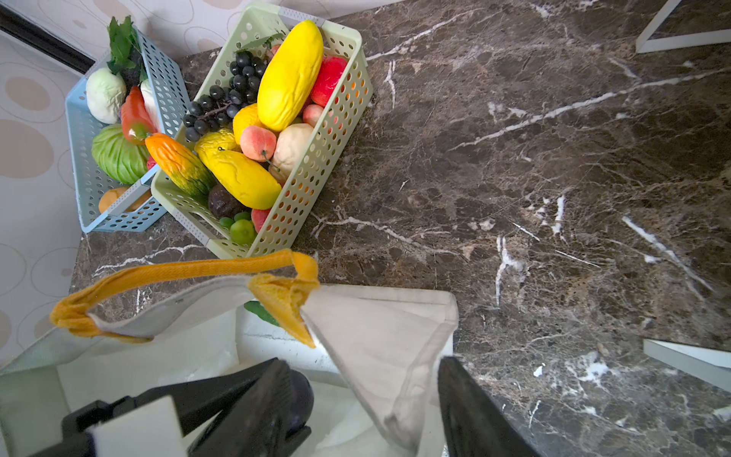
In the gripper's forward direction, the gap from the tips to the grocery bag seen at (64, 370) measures 0.065 m.
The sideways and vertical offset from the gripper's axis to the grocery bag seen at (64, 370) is 0.221 m to the left and 0.087 m down.
